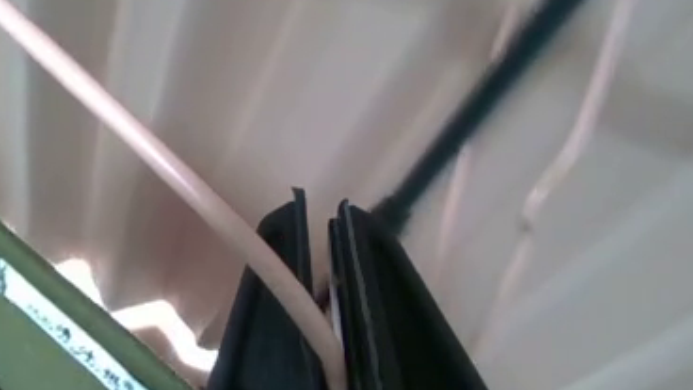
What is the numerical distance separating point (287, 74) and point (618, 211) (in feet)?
1.597

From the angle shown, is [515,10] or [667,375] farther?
[667,375]

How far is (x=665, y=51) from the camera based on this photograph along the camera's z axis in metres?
0.683

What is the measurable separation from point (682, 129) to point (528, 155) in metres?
0.167

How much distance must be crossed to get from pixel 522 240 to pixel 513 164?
14.9cm

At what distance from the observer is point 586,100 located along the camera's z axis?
28.55 inches

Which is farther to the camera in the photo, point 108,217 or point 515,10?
point 108,217

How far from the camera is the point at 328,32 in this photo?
0.670m

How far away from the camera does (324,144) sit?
0.792 m

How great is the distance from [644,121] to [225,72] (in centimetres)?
48.5

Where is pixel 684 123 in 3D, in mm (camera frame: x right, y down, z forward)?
(380, -79, 751)

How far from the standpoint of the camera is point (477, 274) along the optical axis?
0.986 meters

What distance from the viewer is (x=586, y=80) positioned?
0.704 meters

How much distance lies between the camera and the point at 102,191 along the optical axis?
2.858ft

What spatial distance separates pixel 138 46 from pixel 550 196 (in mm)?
556

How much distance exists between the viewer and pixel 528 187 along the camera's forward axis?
841mm

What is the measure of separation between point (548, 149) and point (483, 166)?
8.1 cm

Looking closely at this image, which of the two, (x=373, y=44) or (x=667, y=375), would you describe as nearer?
(x=373, y=44)

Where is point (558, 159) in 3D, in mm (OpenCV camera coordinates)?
(259, -42, 800)

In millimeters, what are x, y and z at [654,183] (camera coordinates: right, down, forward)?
(385, -12, 824)

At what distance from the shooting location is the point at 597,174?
82.4cm
